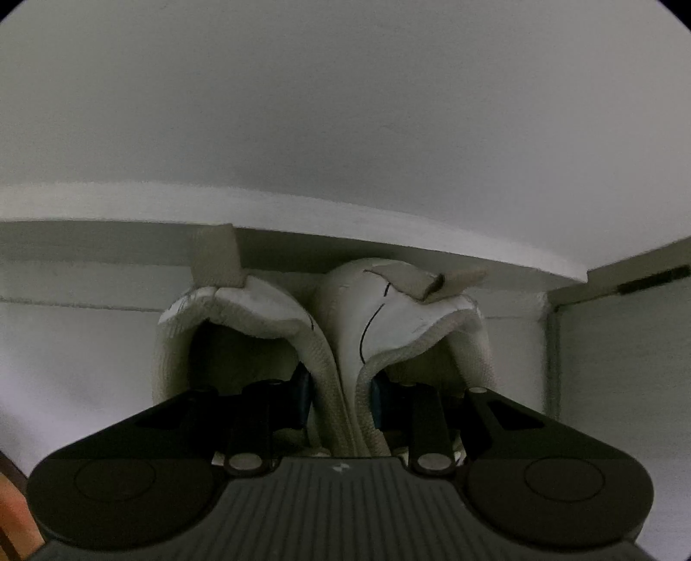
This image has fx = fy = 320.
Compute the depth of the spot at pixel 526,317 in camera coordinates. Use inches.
13.5 inches

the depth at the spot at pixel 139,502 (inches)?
1.6 inches

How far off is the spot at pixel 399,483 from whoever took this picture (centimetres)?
5.2 centimetres

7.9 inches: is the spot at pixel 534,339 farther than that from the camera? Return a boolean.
true

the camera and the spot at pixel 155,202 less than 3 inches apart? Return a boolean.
false

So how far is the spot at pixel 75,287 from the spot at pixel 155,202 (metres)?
0.123 metres

